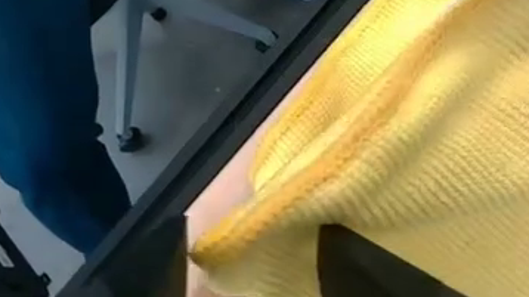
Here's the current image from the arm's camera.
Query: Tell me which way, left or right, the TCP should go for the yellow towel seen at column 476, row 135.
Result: right
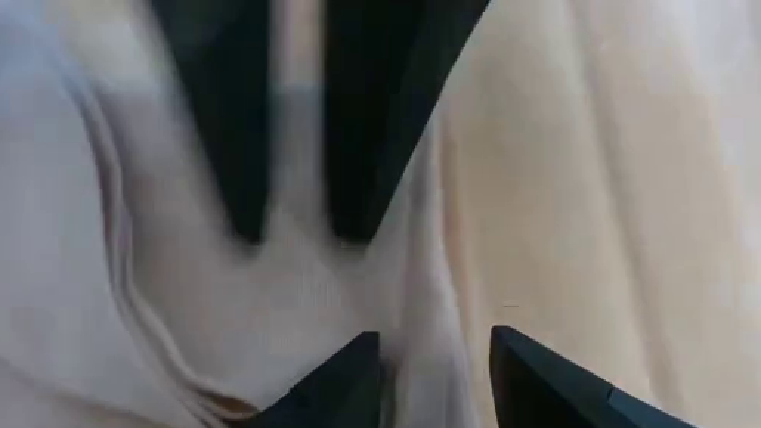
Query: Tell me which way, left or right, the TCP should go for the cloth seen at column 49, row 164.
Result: left
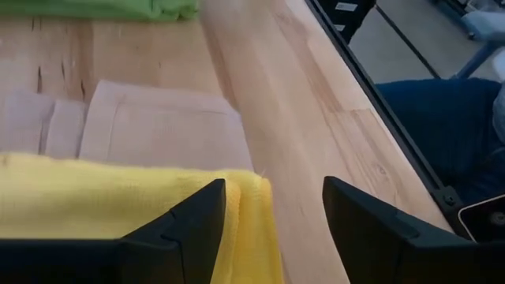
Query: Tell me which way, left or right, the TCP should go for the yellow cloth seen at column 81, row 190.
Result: left
